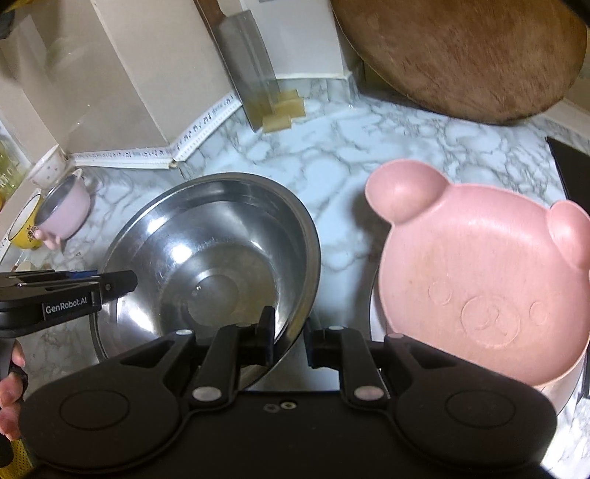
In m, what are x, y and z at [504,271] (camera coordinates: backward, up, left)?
(-0.175, -0.016, -0.175)

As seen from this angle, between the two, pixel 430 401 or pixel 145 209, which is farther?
pixel 145 209

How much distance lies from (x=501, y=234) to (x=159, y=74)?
393mm

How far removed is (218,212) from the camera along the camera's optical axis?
211mm

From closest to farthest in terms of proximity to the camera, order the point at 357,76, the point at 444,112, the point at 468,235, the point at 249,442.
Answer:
the point at 249,442
the point at 468,235
the point at 444,112
the point at 357,76

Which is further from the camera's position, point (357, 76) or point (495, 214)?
point (357, 76)

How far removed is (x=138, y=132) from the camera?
30.0cm

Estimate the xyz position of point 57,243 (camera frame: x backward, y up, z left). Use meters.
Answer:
(-0.354, 0.015, 0.411)

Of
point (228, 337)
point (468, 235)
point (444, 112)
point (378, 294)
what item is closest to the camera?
point (228, 337)

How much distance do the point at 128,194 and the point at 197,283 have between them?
311 mm

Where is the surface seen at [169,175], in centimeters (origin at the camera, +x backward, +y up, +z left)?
(-33.1, 10.1, 16.2)

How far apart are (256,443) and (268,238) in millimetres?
161

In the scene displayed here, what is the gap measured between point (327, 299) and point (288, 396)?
0.574 feet

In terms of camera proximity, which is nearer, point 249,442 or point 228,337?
point 249,442

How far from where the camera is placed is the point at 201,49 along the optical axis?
282mm

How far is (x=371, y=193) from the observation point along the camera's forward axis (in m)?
0.211

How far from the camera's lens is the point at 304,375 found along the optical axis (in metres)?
0.194

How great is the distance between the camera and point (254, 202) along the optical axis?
0.199 m

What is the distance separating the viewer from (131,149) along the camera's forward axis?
34.7 centimetres

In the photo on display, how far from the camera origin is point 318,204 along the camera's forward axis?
292mm

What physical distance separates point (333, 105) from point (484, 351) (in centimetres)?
41.0

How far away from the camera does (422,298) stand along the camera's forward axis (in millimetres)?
184

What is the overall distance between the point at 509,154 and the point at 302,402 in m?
0.414
